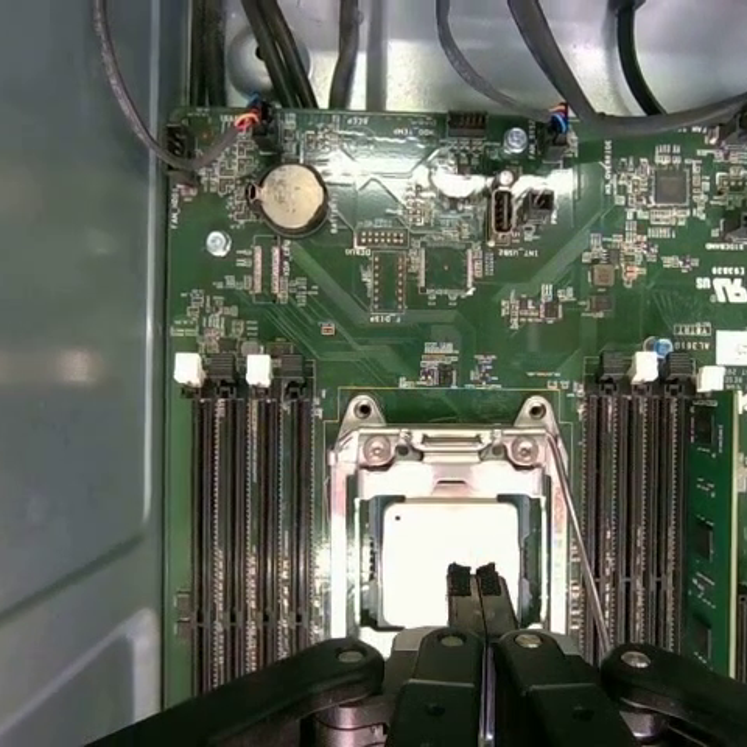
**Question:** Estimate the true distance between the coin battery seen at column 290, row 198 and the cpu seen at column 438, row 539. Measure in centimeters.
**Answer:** 11.6cm

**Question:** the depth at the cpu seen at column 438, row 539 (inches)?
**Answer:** 7.6in

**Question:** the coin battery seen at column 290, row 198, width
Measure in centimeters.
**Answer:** 2.4cm

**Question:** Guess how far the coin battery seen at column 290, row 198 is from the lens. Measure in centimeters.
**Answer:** 19.2cm

